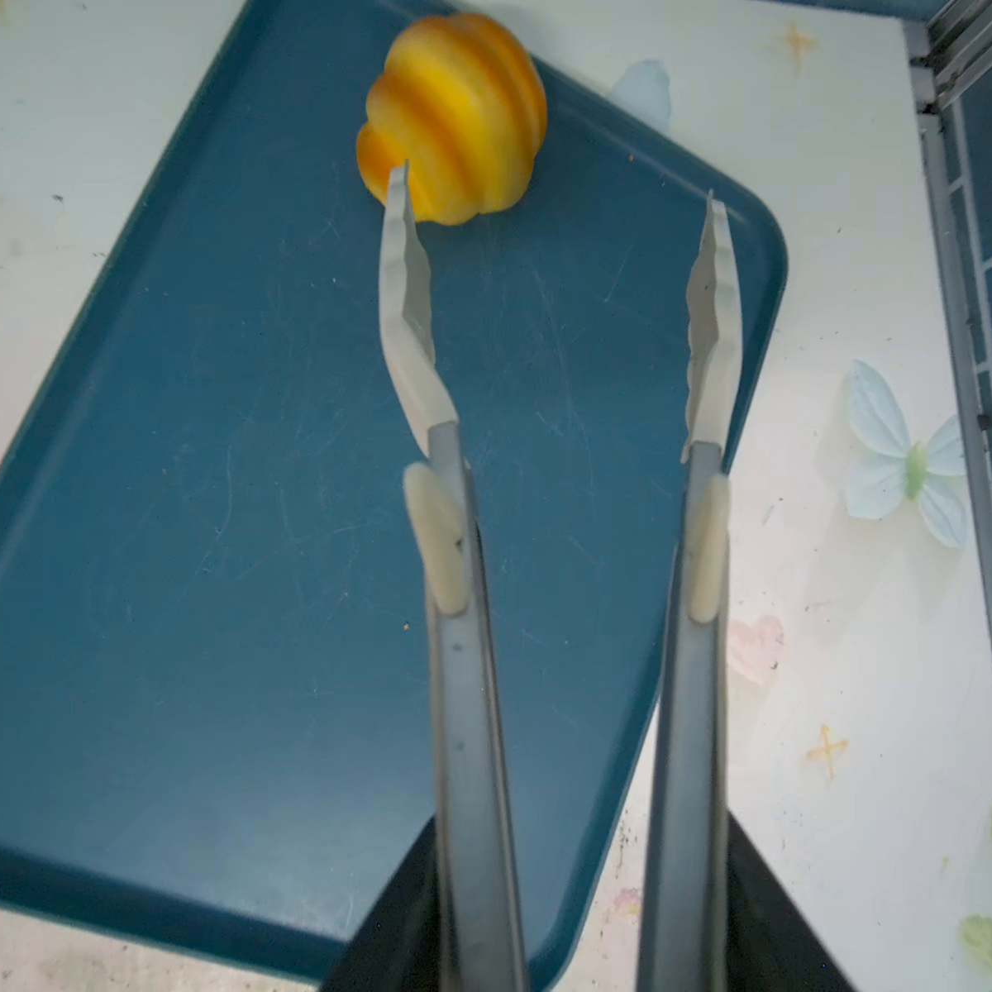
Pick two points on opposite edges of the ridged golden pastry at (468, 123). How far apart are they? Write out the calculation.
True size ≈ 7.1 cm
Opposite edges: (370, 91), (541, 147)
Size in pixels = √((541 − 370)² + (147 − 91)²) = 180 px
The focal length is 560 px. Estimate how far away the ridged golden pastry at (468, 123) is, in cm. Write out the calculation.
Distance from the camera = focal length × true size / size in pixels = 560 × 7.1 / 180 = 22.1 cm
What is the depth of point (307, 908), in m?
0.23
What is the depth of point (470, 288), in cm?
25.8
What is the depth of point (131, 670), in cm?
21.8
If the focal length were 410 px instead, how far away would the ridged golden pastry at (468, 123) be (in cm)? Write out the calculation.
Distance from the camera = focal length × true size / size in pixels = 410 × 7.1 / 180 = 16.2 cm
